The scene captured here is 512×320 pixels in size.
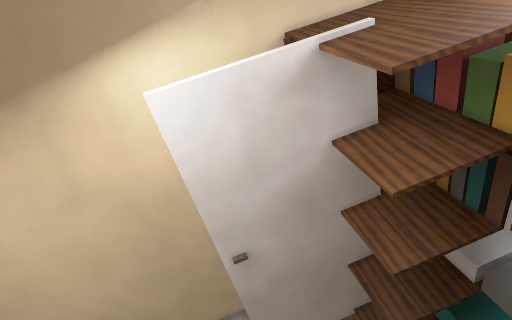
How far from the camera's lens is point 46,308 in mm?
1916

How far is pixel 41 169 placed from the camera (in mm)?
1503

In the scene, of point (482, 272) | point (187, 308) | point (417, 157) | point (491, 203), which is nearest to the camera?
point (417, 157)

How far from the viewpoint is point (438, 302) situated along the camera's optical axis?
1.593 metres

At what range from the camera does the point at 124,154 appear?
62.30 inches

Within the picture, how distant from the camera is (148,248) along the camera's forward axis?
1912 millimetres

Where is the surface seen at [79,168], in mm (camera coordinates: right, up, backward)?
(-912, -44, -1553)

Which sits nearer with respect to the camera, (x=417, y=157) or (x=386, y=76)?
(x=417, y=157)

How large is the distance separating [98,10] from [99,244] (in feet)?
4.217

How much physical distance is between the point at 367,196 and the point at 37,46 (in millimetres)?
1728

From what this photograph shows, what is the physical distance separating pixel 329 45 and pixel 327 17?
51.5 cm

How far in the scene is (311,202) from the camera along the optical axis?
1.572 m

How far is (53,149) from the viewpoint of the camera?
1474mm

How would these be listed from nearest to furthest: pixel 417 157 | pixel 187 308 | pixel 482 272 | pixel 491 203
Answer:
pixel 417 157
pixel 491 203
pixel 482 272
pixel 187 308

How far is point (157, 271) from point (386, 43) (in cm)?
188.4

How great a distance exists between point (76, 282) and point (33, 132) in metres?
1.017

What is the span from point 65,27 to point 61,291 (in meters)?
1.574

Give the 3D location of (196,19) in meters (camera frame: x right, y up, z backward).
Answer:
(-0.273, 0.644, -1.377)

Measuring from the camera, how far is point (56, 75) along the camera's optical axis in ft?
4.366

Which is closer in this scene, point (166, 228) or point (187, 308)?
point (166, 228)

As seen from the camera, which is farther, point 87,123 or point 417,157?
point 87,123

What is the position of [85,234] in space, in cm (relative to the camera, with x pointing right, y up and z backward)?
(-98.9, -43.2, -174.2)

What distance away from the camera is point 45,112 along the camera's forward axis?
138.8 centimetres
